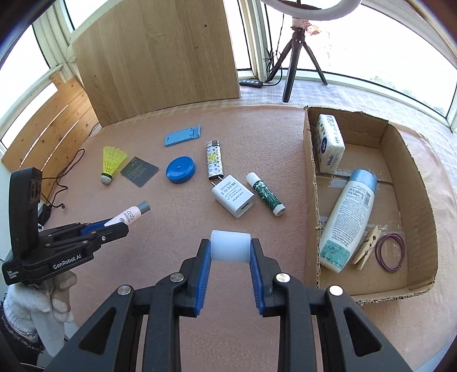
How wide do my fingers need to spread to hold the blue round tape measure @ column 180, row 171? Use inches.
1.9 inches

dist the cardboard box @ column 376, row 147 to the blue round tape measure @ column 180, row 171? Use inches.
14.0 inches

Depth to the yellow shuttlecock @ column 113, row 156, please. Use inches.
12.3 inches

